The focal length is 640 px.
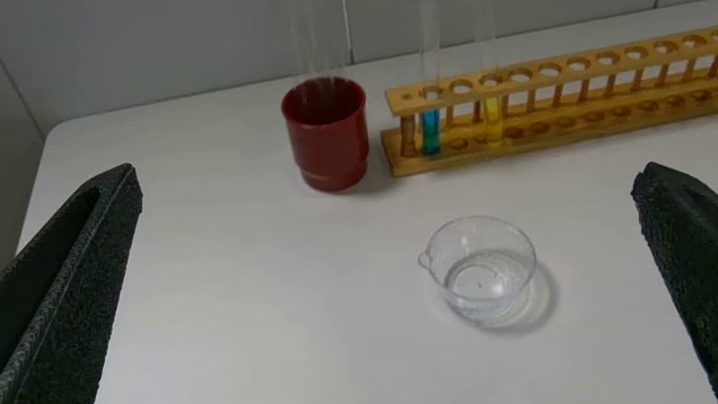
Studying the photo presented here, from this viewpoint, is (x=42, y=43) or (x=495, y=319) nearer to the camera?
(x=495, y=319)

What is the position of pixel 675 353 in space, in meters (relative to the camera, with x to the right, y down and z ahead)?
(0.234, 0.112, 0.477)

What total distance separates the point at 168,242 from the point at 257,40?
287 mm

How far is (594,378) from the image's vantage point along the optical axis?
471 mm

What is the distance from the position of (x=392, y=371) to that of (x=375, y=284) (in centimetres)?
8.5

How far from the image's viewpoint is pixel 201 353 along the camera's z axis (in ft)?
1.708

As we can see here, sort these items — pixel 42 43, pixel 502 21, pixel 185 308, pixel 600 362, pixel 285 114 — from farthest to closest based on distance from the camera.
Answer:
pixel 502 21 → pixel 42 43 → pixel 285 114 → pixel 185 308 → pixel 600 362

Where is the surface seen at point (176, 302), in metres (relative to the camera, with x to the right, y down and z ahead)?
(-0.161, 0.088, 0.558)

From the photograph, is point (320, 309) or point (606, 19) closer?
point (320, 309)

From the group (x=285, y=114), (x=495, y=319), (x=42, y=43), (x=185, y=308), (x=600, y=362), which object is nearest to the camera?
(x=600, y=362)

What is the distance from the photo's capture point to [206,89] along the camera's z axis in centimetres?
79.6

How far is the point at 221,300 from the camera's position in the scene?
0.555 metres

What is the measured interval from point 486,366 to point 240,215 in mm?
275

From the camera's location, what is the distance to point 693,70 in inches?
25.59

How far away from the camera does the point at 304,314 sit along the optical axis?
21.14 inches

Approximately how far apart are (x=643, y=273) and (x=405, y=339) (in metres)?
0.203

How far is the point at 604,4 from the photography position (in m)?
0.800

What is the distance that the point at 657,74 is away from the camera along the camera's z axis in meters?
0.700

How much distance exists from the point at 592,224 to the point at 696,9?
0.394 m

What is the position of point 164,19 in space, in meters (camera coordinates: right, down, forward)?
(-0.224, -0.210, 0.727)

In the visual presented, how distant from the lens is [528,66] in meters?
0.594

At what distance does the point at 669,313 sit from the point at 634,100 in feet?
0.800
